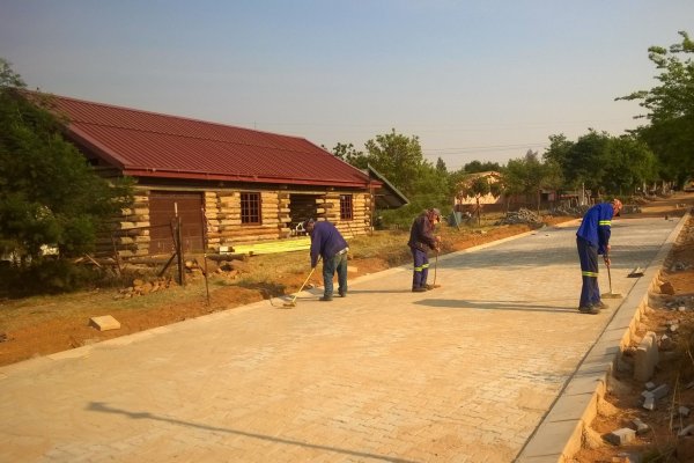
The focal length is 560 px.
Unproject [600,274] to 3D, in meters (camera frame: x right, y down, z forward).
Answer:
(5.10, 0.87, 11.23)

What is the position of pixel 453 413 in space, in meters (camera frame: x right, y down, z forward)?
(0.85, 1.45, 4.46)

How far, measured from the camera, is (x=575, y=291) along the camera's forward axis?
9.74 meters

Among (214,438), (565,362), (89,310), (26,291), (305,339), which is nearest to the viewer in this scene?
(214,438)

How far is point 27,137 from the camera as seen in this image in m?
10.5

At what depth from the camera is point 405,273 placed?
1360 centimetres

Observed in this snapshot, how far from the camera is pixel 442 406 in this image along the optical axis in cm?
463

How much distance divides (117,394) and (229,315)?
12.5ft

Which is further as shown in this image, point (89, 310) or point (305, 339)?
point (89, 310)

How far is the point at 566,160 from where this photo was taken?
57781 mm

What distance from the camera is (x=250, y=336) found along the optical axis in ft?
25.0

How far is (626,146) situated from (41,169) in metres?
59.0

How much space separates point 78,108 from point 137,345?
44.3 ft

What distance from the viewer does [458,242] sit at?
20.6 meters

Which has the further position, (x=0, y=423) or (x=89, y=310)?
(x=89, y=310)

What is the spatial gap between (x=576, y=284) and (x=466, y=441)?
737 centimetres

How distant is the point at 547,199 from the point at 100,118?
5029 cm

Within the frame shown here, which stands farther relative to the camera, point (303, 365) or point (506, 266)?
point (506, 266)

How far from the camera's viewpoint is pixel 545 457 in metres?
3.57

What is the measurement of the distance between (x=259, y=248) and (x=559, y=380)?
13382 mm

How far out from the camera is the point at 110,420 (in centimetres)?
474

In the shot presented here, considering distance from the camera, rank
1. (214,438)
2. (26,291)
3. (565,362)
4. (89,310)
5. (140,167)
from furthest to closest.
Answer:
(140,167), (26,291), (89,310), (565,362), (214,438)

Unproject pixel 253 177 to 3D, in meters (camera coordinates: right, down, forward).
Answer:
(-3.11, -1.80, 18.70)
